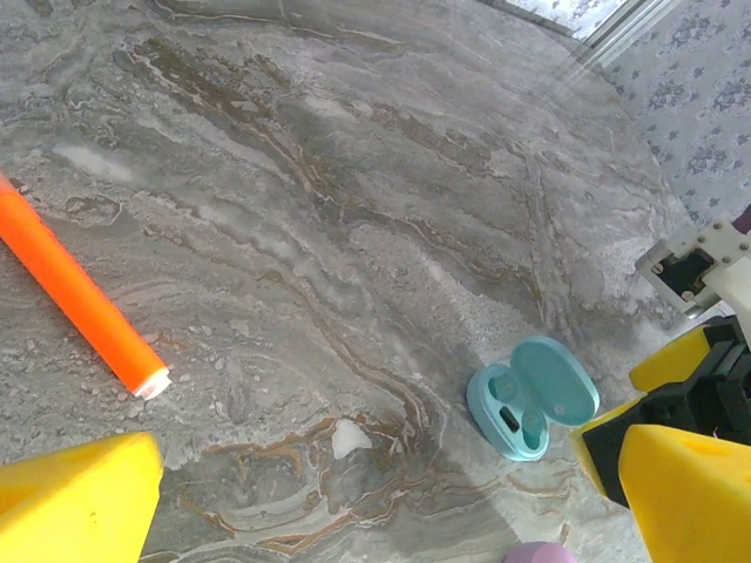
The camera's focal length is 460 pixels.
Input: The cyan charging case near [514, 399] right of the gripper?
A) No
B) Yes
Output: B)
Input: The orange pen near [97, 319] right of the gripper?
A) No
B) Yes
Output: A)
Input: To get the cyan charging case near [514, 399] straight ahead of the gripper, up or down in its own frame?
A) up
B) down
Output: B)
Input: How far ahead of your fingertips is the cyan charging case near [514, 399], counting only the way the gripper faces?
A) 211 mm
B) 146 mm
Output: B)
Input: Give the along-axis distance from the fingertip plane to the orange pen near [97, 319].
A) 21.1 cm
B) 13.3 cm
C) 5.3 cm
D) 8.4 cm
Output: D)
